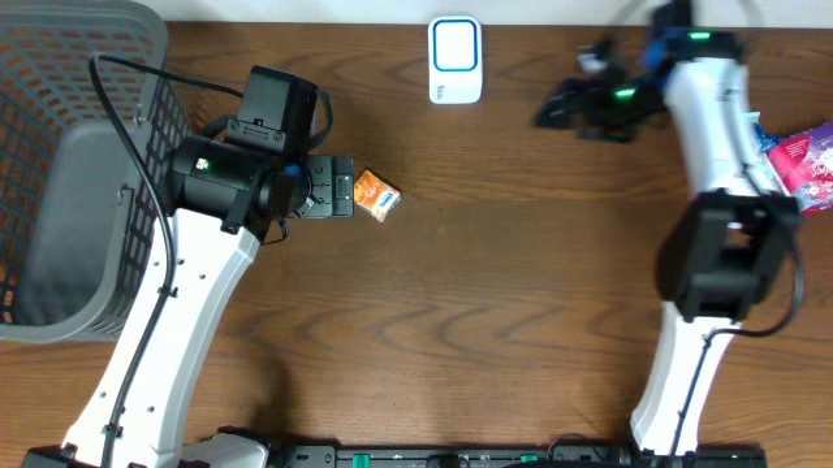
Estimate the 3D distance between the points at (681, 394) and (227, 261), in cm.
48.8
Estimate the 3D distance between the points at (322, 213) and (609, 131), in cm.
42.0
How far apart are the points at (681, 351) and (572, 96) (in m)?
0.359
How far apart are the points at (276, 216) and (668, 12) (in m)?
0.541
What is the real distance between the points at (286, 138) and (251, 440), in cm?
38.3
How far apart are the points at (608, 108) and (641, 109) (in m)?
0.043
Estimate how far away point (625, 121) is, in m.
0.774
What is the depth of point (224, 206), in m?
0.423
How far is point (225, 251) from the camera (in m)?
0.417
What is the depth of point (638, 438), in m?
0.686
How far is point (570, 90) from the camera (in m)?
0.789
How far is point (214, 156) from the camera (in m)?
0.436
